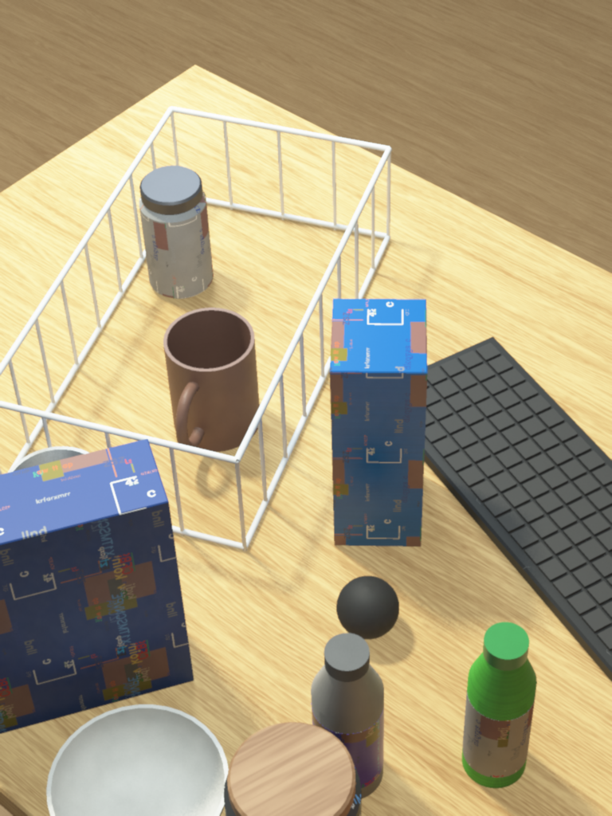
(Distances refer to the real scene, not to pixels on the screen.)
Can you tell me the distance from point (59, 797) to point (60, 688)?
0.086 meters

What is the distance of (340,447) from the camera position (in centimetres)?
121.8

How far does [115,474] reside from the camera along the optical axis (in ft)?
3.553

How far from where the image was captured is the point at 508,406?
138.4cm

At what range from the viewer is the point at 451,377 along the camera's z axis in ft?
4.637

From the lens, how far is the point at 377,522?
1.281 meters

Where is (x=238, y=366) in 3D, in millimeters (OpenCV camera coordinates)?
(-55, -34, 1317)

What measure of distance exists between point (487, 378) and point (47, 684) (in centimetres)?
48.1

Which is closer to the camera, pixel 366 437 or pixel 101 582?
pixel 101 582

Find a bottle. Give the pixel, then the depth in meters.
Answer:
(499,708), 1.074 meters

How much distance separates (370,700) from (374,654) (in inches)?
6.36

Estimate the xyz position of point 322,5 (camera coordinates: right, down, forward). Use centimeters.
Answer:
(3.4, -84.6, 336.6)

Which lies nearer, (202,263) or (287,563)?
(287,563)

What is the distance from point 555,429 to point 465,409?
7.8 centimetres

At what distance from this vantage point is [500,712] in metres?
1.077

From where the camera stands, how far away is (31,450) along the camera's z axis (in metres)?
1.387

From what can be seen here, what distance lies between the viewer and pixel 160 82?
319.2 cm

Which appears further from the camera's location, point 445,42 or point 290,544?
point 445,42

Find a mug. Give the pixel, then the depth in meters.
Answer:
[213,393], 1.327 meters
